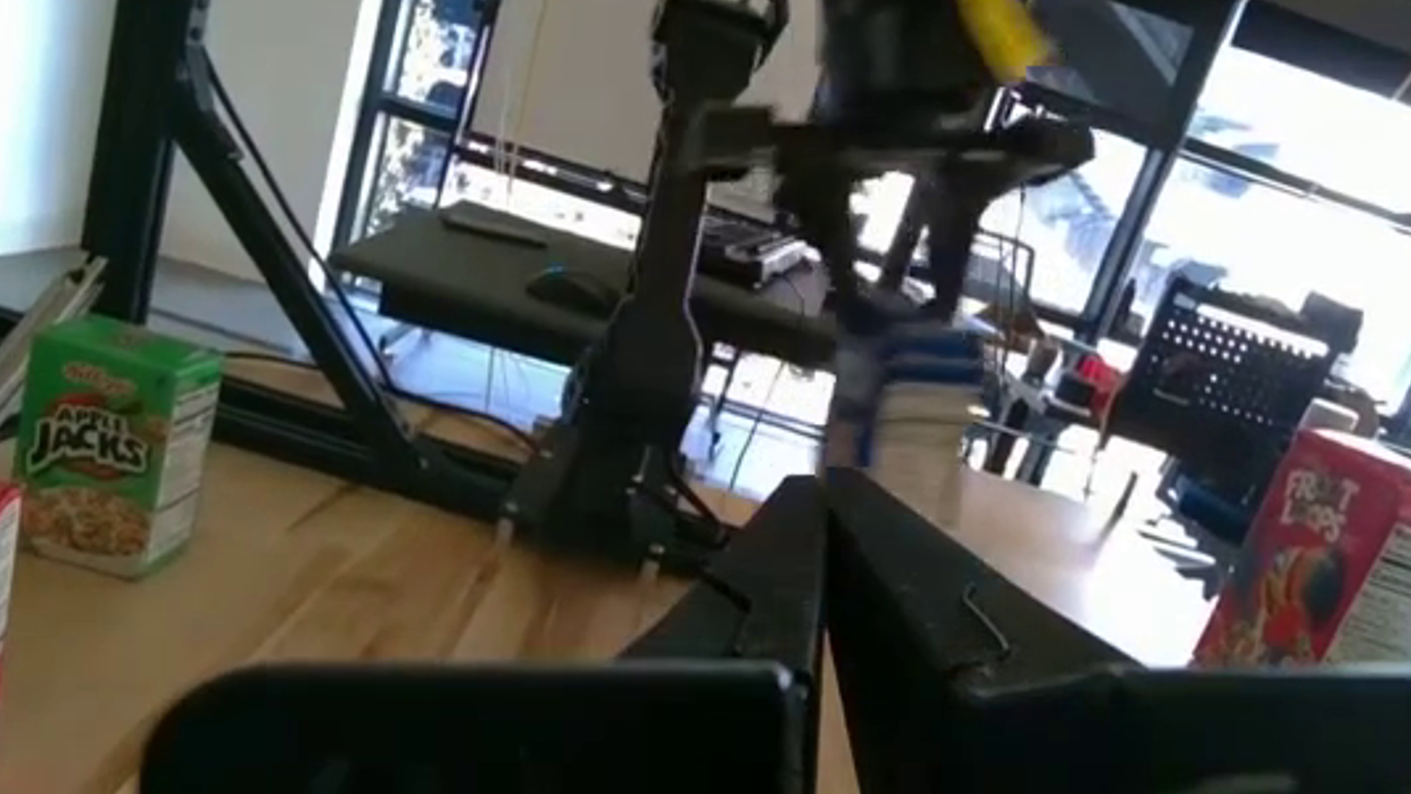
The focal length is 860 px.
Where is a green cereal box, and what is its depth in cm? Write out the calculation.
Pixel: (125, 386)
Edge pixels: (88, 564), (133, 326)
Size in pixels = √((133 - 88)² + (564 - 326)²) = 242 px
Actual size ≈ 12.6 cm
Distance from the camera = focal length × actual size / size in pixels = 860 × 12.6 / 242 = 44.8 cm
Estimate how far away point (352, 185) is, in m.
3.545
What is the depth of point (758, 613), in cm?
6.6
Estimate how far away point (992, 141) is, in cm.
37.7
